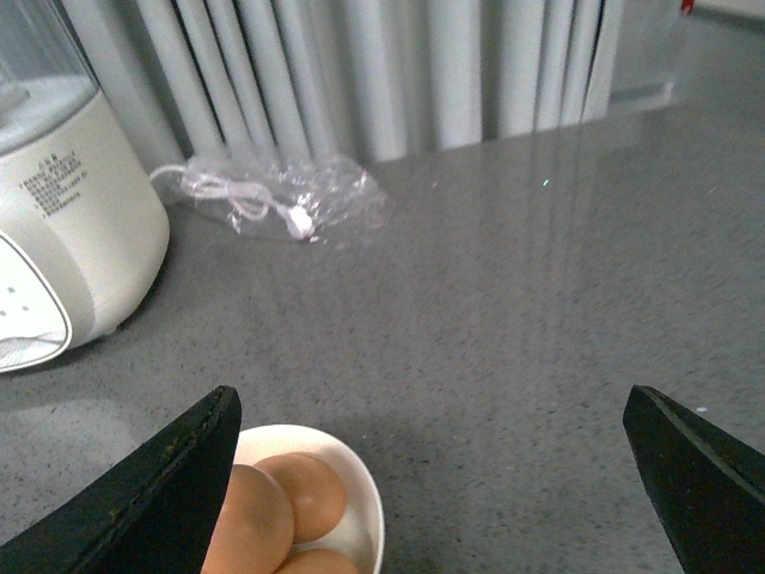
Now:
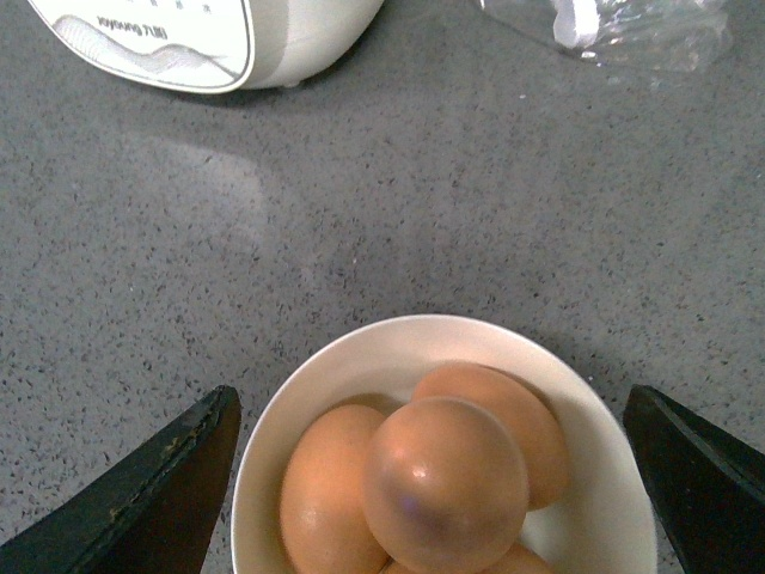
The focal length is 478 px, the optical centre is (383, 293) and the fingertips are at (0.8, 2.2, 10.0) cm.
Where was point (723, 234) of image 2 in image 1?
[422, 315]
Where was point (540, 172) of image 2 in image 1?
[302, 323]
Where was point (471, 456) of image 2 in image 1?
[253, 499]
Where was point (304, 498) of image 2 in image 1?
out of view
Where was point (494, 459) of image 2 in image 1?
[267, 498]
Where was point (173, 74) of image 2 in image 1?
[8, 359]
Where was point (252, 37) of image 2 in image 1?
[65, 313]
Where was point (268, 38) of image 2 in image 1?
[78, 310]
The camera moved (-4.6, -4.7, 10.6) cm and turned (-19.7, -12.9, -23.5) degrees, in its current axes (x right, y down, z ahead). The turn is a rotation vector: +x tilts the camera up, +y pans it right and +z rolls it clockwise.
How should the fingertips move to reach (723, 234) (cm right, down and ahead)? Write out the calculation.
Match in image 1: (422, 315)
Lens distortion: small
Without the rotation = (422, 315) rotated by (19.7, 12.9, 23.5) degrees = (558, 187)
Shift in x = 558 - 723 = -165 px
Pixels from centre = 558 - 383 = 175 px
Depth = (focal length * move right - pixels from centre * move ahead) / shift = (478 * (-4.6) - 175 * 10.6) / (-165) = (-2198.8 - 1855) / (-165) = -4053.8 / (-165) = 24.6 cm
Right of the camera ~ 17.8 cm
Down from the camera ~ -3.0 cm
From the fingertips = (right, down, depth) - fingertips = (17.8, -3.0, 24.6) - (0.8, 2.2, 10.0) = (17.0, -5.2, 14.6) cm
Between the fingers? no
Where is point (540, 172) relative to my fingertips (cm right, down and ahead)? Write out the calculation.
Match in image 1: (302, 323)
Lens distortion: small
Without the rotation = (302, 323) rotated by (19.7, 12.9, 23.5) degrees = (436, 145)
Shift in x = 436 - 540 = -104 px
Pixels from centre = 436 - 383 = 53 px
Depth = (focal length * move right - pixels from centre * move ahead) / shift = (478 * (-4.6) - 53 * 10.6) / (-104) = (-2198.8 - 561.8) / (-104) = -2760.6 / (-104) = 26.5 cm
Right of the camera = (x - centre x) * depth / focal length = (540 - 383) * 26.5 / 478 = 8.7 cm
Down from the camera = (y - centre y) * depth / focal length = (172 - 293) * 26.5 / 478 = -6.7 cm
From the fingertips = (right, down, depth) - fingertips = (8.7, -6.7, 26.5) - (0.8, 2.2, 10.0) = (7.9, -8.9, 16.5) cm
Between the fingers? no
